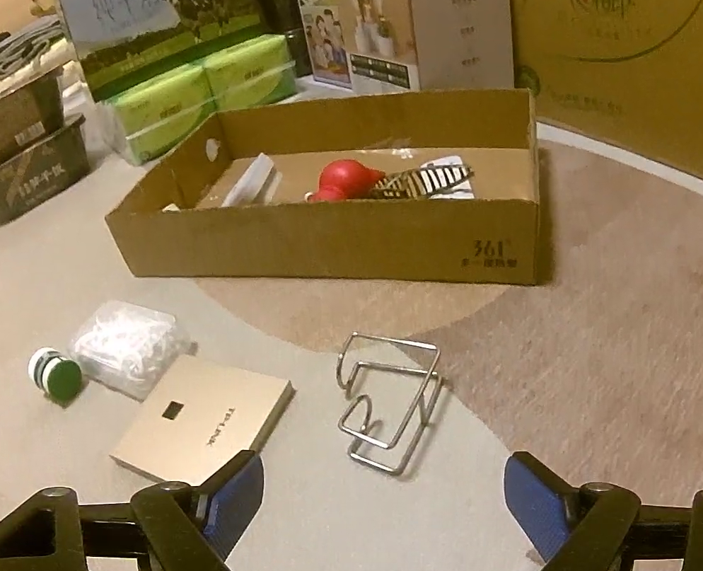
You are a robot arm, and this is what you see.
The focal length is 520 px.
> How long would a straight line from the cardboard tray at pixel (x=329, y=241) to the surface at (x=86, y=123) be?
A. 97.5 cm B. 59.5 cm
B
> Now determine: the surface at (x=405, y=177) or the cardboard tray at pixel (x=329, y=241), which is farther from the camera?
A. the cardboard tray at pixel (x=329, y=241) B. the surface at (x=405, y=177)
B
> What depth does the camera see the surface at (x=227, y=117) at?
A. 95.3 cm B. 54.3 cm C. 31.0 cm
B
> Say which is more distant from the camera: the surface at (x=86, y=123) or the surface at (x=250, y=385).
A. the surface at (x=86, y=123) B. the surface at (x=250, y=385)
A
